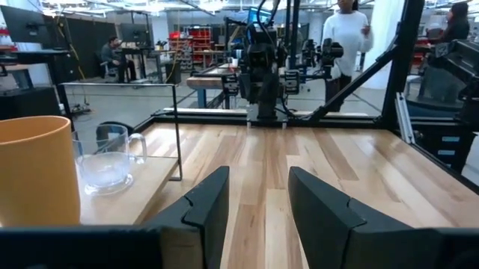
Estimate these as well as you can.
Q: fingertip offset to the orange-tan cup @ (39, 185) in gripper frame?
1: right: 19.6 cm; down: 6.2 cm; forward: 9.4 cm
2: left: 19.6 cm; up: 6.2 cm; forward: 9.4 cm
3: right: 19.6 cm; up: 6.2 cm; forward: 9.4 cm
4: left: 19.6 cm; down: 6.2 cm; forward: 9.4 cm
4: left: 19.6 cm; down: 6.2 cm; forward: 9.4 cm
